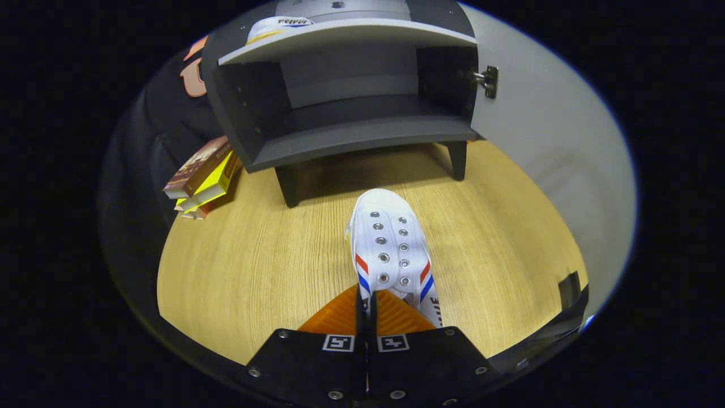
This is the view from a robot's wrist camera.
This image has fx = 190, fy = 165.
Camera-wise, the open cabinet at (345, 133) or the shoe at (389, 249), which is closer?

shoe

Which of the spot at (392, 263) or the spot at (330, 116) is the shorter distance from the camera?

spot at (392, 263)

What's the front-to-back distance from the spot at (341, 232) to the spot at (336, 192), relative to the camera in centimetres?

5.4

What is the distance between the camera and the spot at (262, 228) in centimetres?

30.1

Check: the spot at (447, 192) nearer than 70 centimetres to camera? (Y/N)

Y

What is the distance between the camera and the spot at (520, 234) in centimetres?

24.2

